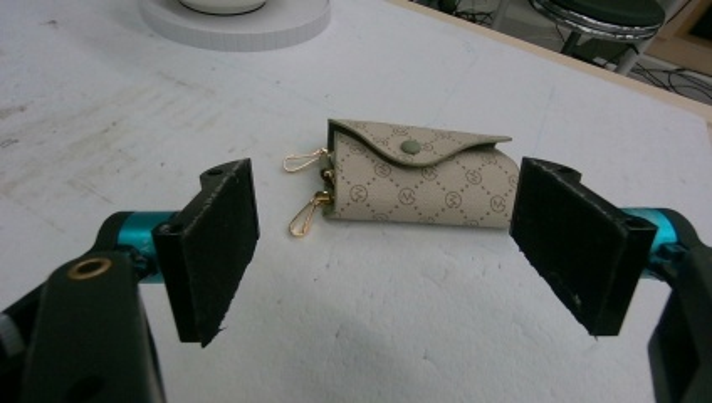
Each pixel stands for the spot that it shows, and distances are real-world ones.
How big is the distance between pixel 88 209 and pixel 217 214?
136mm

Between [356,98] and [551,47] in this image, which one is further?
[551,47]

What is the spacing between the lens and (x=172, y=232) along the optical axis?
0.226ft

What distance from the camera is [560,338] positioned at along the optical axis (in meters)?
0.163

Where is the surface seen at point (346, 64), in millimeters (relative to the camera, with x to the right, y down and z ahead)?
(-7, -110, 295)

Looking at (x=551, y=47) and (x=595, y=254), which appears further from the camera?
(x=551, y=47)

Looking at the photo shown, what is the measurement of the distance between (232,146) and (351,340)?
131 mm

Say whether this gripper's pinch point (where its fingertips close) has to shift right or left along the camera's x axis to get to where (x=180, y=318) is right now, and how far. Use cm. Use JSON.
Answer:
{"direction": "left", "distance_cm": 4.4}

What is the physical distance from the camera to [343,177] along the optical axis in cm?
18.0

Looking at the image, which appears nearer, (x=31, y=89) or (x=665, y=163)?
(x=31, y=89)

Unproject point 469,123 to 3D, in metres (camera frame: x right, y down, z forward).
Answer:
(0.082, -0.056, 0.263)

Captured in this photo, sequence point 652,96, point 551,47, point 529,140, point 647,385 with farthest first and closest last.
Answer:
point 551,47, point 652,96, point 529,140, point 647,385

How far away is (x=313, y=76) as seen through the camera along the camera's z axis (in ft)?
0.910

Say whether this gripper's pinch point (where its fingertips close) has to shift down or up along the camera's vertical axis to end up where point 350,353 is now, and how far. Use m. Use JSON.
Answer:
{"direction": "down", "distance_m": 0.055}

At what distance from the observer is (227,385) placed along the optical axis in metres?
0.135

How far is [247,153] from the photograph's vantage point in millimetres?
214

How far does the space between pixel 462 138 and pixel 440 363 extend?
116mm

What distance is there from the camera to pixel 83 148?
0.657 ft

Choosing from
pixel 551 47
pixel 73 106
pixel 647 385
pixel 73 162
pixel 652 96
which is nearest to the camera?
pixel 647 385

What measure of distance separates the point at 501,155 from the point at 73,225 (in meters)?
0.220

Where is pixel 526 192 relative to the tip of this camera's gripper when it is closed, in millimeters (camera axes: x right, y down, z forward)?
(39, -9, -11)

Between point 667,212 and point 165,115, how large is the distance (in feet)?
0.801

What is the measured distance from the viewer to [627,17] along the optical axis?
0.877 m

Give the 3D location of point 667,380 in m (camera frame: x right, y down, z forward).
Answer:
(0.055, 0.032, 0.064)

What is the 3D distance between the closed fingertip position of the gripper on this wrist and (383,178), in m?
0.072

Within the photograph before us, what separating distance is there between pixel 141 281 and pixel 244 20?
10.69 inches

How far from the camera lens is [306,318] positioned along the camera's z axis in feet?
0.510
